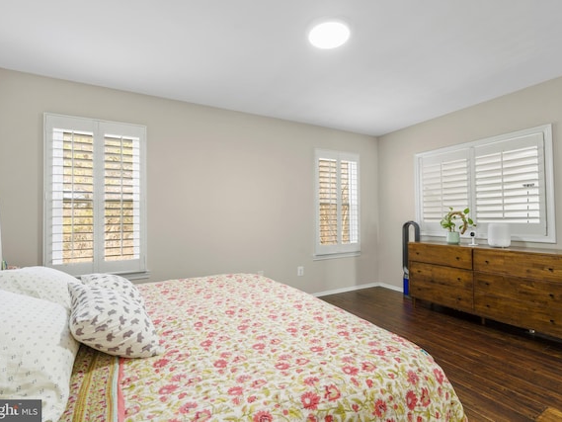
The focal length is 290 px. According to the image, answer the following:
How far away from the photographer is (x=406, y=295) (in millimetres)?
4286

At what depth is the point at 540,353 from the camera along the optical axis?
248 centimetres

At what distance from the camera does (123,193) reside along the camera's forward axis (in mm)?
3145

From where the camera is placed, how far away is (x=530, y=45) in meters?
2.31

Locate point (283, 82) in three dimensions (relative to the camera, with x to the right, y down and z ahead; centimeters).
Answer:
(3, -132, 302)

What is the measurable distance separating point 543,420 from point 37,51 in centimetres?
432

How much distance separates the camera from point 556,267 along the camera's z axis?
8.21 ft

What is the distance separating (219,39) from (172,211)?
1896 mm

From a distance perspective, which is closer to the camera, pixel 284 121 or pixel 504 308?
pixel 504 308

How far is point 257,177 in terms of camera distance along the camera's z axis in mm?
3949

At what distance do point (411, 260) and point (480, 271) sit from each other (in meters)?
0.90

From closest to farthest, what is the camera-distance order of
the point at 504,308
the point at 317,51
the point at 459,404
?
the point at 459,404, the point at 317,51, the point at 504,308

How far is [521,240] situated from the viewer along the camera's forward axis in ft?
10.5

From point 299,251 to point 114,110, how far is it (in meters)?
2.83

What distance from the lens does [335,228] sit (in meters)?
4.53

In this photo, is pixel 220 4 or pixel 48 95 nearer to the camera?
pixel 220 4

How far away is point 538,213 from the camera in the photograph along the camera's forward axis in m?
3.03

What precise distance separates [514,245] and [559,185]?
77 cm

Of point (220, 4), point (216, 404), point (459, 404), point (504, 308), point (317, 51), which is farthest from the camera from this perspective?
point (504, 308)

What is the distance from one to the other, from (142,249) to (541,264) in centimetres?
391

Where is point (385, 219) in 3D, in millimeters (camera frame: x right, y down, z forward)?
(1751, 149, 4856)

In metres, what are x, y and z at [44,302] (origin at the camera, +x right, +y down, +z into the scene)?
(-1.00, 0.39, 1.28)

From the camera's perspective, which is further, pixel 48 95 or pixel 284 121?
pixel 284 121
